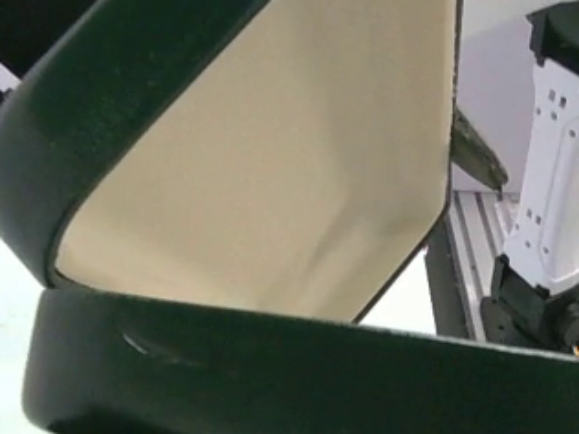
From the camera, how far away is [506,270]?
1.971 ft

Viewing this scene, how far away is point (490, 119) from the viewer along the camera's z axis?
86.3 centimetres

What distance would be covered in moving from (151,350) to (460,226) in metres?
0.818

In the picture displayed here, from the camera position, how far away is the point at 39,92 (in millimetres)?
104

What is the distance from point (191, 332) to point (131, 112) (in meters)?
0.035

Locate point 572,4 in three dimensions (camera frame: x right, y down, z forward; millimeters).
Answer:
(173, -131, 431)

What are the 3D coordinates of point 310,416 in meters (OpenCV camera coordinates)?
(0.002, 0.022, 0.076)

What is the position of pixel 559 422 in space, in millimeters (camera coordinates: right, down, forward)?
(28, 21, 69)

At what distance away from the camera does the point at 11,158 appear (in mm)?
105

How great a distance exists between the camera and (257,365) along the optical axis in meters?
0.080

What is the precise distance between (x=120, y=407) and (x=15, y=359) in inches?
26.52

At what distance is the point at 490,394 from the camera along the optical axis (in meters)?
0.071

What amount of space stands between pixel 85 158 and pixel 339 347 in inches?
1.84

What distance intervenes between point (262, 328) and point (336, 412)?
13 mm

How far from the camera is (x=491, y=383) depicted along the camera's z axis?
0.235ft

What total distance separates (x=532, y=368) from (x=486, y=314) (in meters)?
0.674

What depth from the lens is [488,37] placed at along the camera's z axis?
0.800 metres

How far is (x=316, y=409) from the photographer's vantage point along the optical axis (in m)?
0.076
